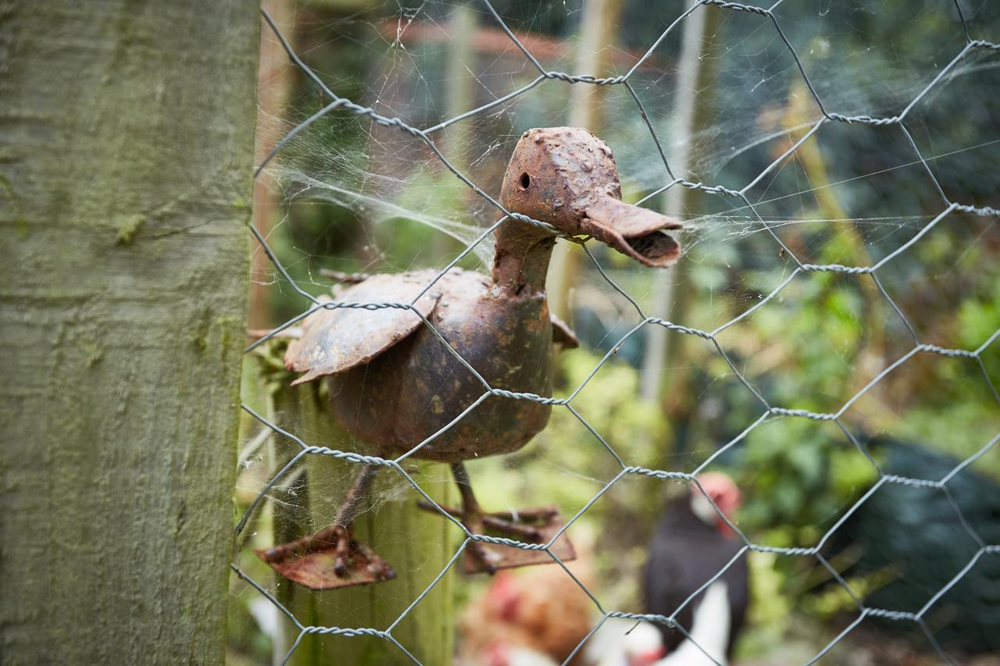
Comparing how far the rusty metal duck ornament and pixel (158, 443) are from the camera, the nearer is pixel (158, 443).
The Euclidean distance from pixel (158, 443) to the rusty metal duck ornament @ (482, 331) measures 134 mm.
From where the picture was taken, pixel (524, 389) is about 466 mm away.
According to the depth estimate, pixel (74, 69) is 343 mm from the camera.
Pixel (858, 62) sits 667 mm from the camera.
